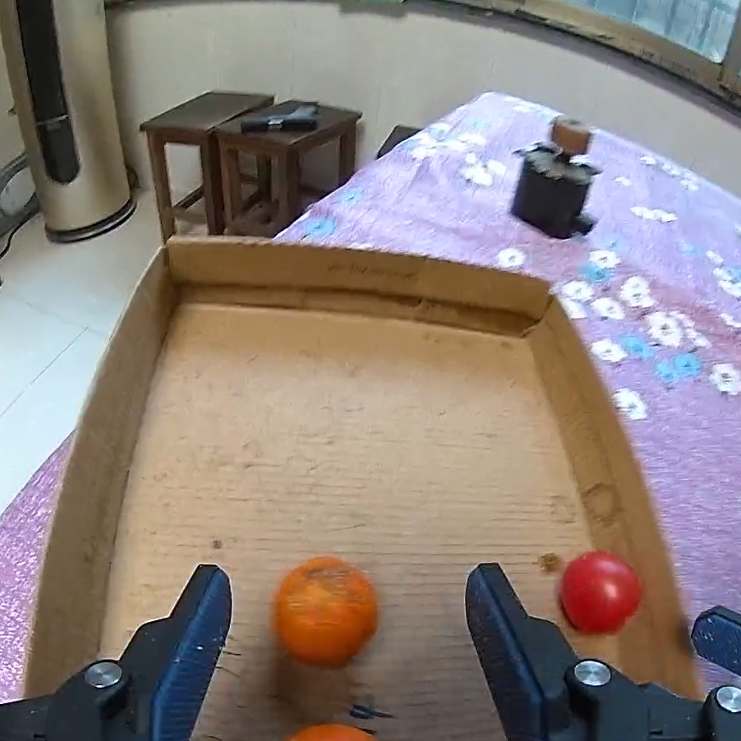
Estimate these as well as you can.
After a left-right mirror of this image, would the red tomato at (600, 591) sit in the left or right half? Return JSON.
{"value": "left"}
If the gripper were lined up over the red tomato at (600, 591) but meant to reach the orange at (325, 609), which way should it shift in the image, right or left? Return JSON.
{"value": "left"}
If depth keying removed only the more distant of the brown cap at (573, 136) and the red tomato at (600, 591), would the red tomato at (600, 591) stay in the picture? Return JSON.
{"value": "yes"}
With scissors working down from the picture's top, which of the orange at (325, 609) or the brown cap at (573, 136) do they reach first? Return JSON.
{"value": "the brown cap"}
